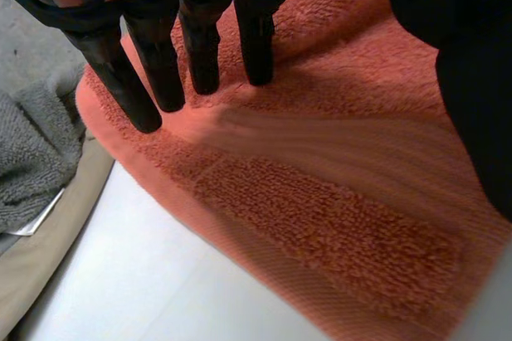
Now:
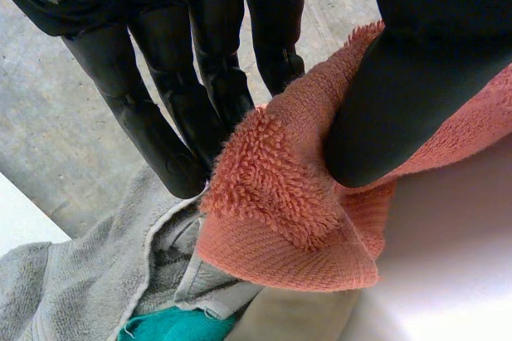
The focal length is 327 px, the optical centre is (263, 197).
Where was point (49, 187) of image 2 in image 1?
out of view
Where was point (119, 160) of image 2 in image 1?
out of view
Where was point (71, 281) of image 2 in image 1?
out of view
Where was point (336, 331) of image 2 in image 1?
[47, 267]
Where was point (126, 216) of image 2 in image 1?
out of view
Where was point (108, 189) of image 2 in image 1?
out of view
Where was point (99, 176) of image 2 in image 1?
out of view
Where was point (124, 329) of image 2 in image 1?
out of view
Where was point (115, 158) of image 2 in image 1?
out of view
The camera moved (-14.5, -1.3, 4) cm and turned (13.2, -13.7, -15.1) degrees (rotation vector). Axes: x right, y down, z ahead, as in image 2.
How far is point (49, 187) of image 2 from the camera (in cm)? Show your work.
In image 1: out of view, so can't triangulate
Estimated depth ≈ 51.9 cm
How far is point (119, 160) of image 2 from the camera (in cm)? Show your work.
In image 1: out of view, so can't triangulate
Estimated depth ≈ 53.9 cm
